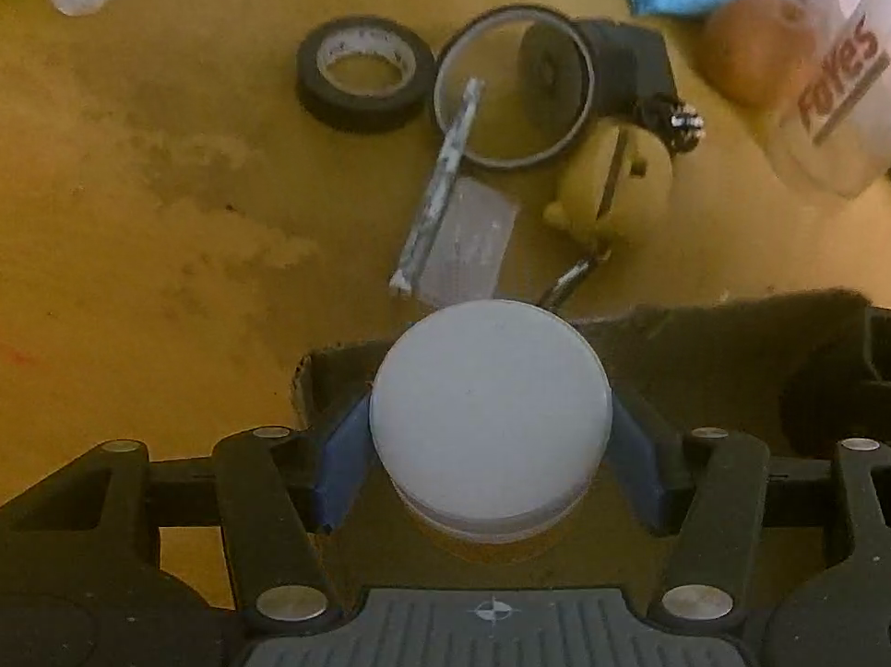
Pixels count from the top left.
Scanning sideways across the image, starting from which edge, left or right, would the brown fruit at 756,46 turn up sooner? Right.
When swapping the brown fruit at 756,46 and the black tape roll, which object travels toward the left of the frame: the black tape roll or the brown fruit at 756,46? The brown fruit.
